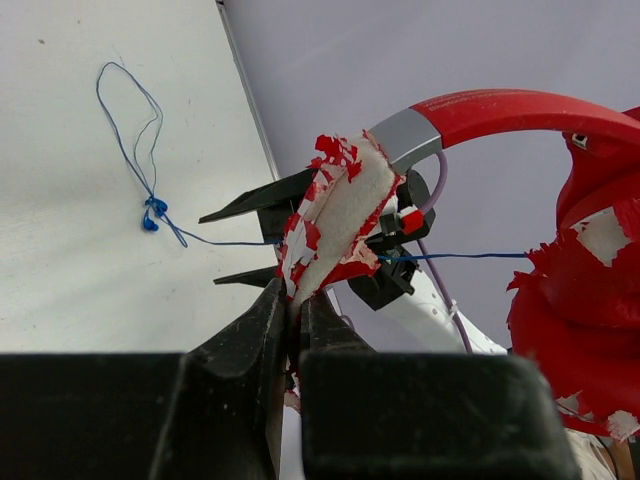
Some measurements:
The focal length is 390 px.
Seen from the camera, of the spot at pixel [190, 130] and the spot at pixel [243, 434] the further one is the spot at pixel [190, 130].
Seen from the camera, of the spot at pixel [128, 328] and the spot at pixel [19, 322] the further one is the spot at pixel [128, 328].
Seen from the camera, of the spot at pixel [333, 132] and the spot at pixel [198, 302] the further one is the spot at pixel [333, 132].
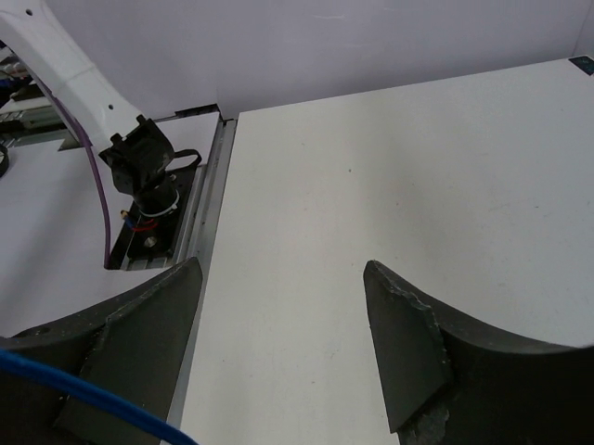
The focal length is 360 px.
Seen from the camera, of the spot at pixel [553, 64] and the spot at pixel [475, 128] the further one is the spot at pixel [553, 64].
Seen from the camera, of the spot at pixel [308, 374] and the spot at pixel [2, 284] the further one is the spot at pixel [2, 284].
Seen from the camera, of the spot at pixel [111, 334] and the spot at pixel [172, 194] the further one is the spot at pixel [172, 194].
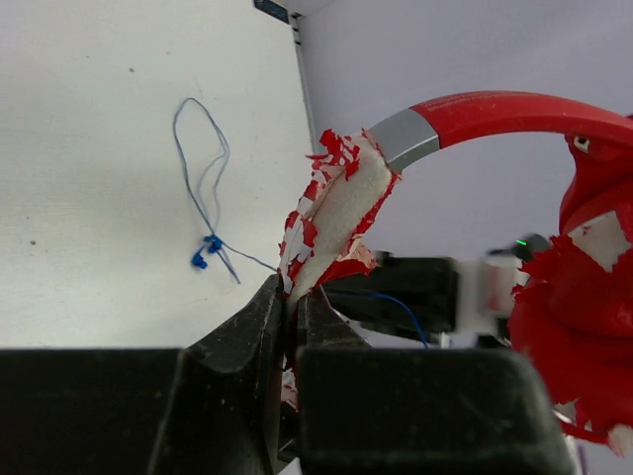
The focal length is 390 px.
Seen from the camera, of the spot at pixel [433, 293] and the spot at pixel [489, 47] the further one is the spot at pixel [489, 47].
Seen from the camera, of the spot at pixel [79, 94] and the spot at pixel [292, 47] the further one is the spot at pixel [292, 47].
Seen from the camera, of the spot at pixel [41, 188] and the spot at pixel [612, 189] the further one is the spot at pixel [41, 188].
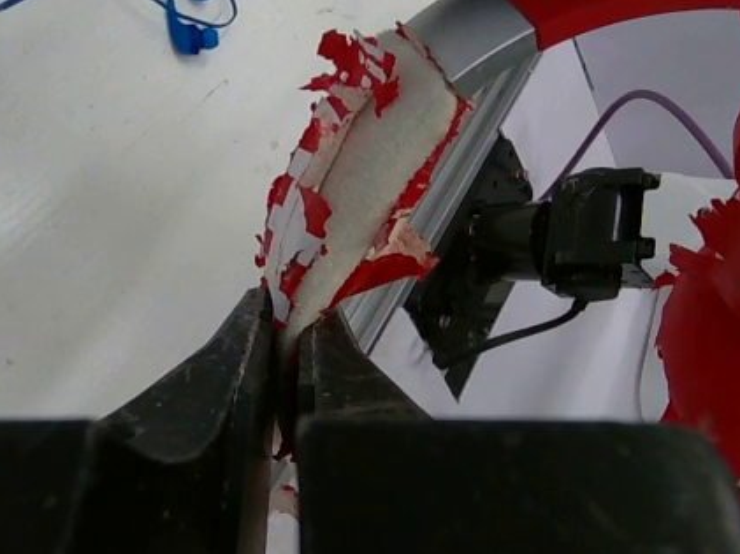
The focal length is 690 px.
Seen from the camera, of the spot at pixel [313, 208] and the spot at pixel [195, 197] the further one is the spot at pixel [195, 197].
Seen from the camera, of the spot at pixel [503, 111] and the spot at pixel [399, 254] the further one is the spot at pixel [503, 111].
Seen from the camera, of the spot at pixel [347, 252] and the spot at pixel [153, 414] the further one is the spot at pixel [347, 252].
